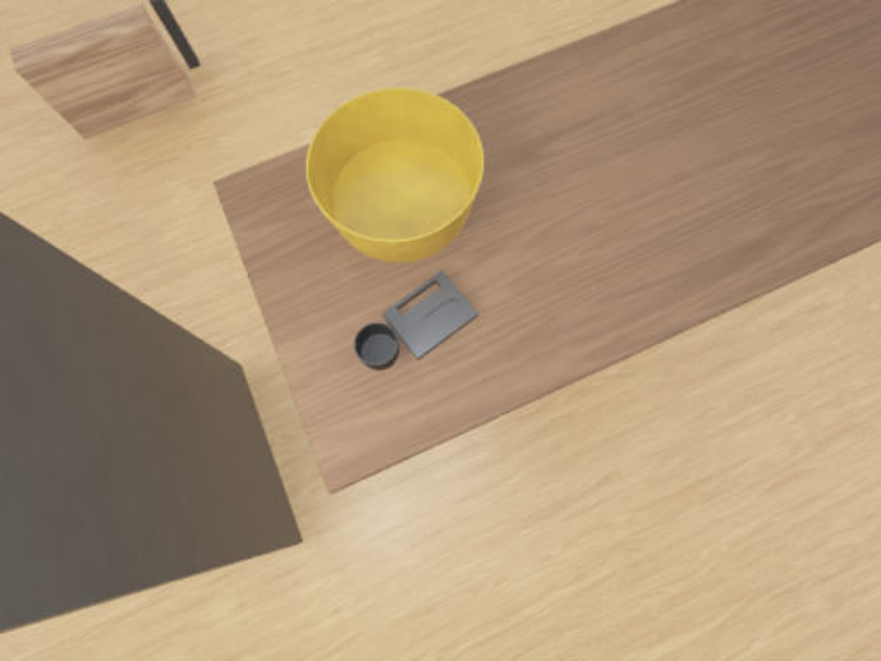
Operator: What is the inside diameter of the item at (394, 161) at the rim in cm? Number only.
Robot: 25
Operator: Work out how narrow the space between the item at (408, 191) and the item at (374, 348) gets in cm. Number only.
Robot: 11
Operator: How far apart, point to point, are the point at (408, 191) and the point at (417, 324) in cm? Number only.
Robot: 23
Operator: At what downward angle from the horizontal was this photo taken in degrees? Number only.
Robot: 73
